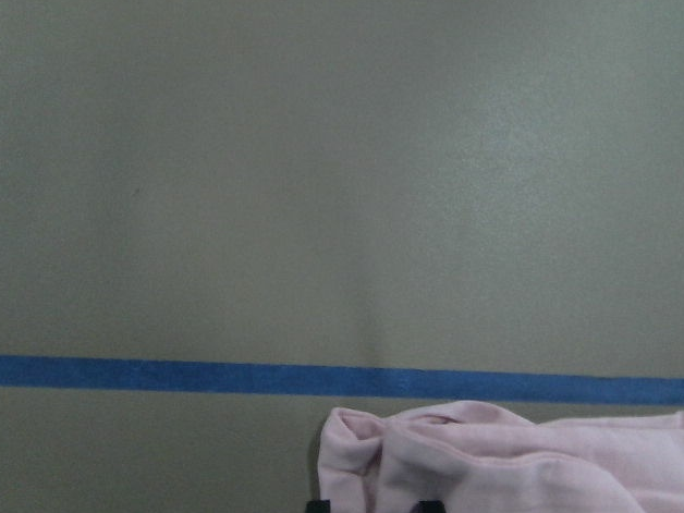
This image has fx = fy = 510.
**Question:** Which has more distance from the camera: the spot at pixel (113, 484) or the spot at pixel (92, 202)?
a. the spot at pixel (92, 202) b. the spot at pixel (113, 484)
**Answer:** a.

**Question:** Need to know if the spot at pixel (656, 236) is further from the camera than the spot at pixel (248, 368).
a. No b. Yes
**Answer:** b.

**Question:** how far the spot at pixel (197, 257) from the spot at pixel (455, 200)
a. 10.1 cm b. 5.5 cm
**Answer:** a.

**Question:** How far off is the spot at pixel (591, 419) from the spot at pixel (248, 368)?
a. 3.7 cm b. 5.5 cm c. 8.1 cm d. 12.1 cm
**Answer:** d.

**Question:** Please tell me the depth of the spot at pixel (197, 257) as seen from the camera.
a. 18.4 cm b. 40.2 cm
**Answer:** a.

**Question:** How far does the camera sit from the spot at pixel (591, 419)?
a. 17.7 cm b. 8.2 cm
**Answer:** a.

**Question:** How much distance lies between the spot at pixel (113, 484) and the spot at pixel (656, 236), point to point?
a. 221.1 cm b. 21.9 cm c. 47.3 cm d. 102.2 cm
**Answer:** b.

